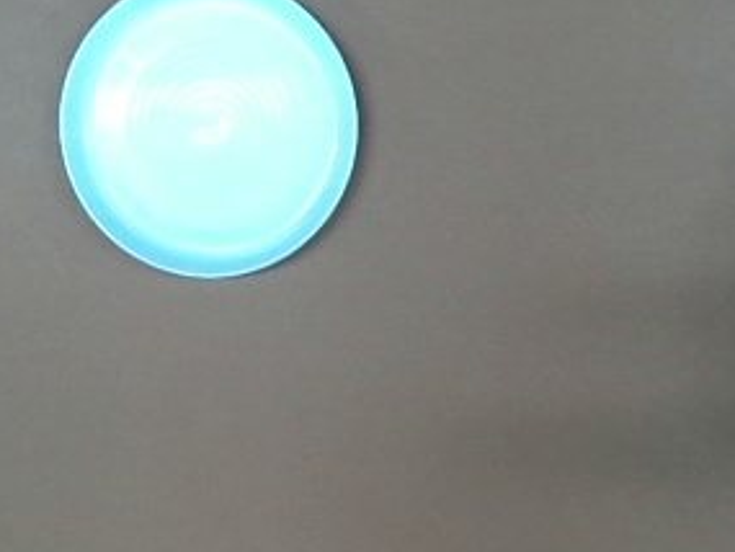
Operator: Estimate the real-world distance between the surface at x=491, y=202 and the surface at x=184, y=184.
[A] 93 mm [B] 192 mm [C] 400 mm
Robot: B
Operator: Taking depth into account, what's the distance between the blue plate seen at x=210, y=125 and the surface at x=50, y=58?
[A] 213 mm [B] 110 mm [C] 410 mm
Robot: B
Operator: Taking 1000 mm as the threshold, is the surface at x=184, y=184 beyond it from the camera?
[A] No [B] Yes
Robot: A
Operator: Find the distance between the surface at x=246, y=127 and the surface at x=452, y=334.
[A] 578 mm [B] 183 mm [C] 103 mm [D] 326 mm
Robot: B
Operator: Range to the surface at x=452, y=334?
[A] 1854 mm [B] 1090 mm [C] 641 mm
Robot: C
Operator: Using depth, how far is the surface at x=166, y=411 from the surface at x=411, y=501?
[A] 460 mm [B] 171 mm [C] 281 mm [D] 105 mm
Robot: B
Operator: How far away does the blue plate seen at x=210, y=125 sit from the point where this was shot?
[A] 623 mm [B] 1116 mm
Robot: A
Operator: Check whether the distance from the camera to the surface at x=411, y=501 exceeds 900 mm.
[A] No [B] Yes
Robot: A
